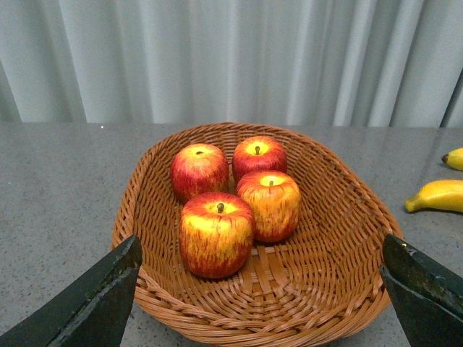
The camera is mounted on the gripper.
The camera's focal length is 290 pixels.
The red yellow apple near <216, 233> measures 62 mm across.
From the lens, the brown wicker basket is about 250 mm away.
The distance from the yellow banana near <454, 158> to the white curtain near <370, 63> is 269 mm.
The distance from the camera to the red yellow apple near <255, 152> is 338 mm.
